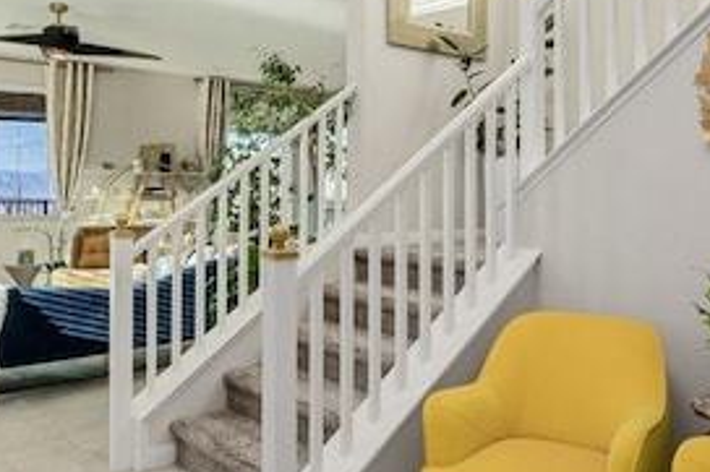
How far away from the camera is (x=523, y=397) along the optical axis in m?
2.48

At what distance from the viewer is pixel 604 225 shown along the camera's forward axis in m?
2.68

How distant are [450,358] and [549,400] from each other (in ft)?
1.30

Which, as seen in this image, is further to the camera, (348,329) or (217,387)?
(217,387)

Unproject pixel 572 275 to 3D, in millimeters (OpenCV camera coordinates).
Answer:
(859, 148, 2806)

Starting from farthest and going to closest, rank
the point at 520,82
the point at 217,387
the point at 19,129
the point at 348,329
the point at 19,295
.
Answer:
1. the point at 19,129
2. the point at 19,295
3. the point at 217,387
4. the point at 520,82
5. the point at 348,329

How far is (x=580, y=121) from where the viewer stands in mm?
2740

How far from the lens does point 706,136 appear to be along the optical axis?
7.70ft

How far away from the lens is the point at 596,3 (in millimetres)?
4205

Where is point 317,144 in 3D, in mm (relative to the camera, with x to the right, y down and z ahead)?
(-186, -519, 4146)

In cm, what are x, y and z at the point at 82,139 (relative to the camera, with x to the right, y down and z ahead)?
(-308, -115, 893)

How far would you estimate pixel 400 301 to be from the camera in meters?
2.62

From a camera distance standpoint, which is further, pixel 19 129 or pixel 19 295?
pixel 19 129

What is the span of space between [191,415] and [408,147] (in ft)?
5.97

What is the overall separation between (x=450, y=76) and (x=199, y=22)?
3.17 m

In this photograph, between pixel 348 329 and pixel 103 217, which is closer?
pixel 348 329

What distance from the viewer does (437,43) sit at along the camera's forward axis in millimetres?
4250

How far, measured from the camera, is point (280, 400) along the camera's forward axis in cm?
234

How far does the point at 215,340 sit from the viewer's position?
3.71 m

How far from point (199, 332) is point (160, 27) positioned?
426 centimetres

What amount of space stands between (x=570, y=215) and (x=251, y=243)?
1.96 metres

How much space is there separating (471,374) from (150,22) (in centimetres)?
525

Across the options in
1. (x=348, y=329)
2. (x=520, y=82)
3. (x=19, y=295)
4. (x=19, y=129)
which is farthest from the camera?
(x=19, y=129)
